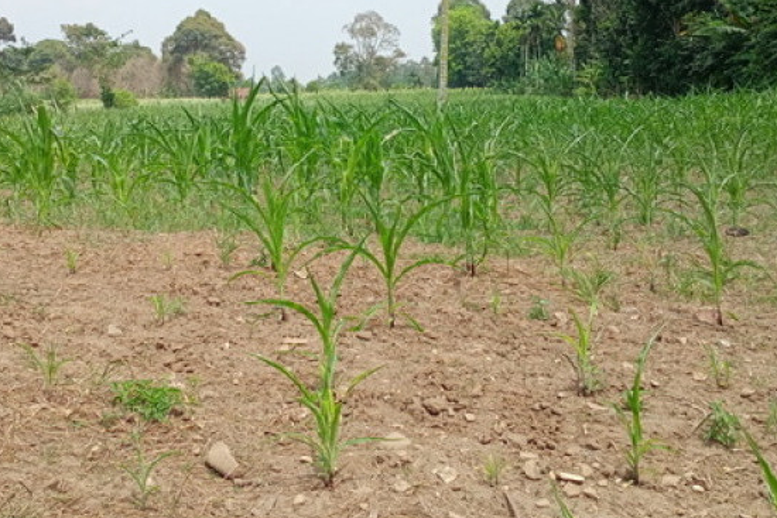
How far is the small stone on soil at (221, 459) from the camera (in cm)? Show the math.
Opposite edges: (208, 449), (238, 472)
Real size ≈ 8.4 cm
Size in the image = √((238 − 208)² + (472 − 449)²) = 38 px
Focal length ≈ 800 px
Distance = focal length × real size ÷ size in the image = 800 × 8.4 ÷ 38 = 176.8 cm
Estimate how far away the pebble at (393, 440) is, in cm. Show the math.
Opposite edges: (380, 440), (411, 444)
Real size ≈ 7.1 cm
Size in the image = √((411 − 380)² + (444 − 440)²) = 31 px
Distance = focal length × real size ÷ size in the image = 800 × 7.1 ÷ 31 = 183.2 cm
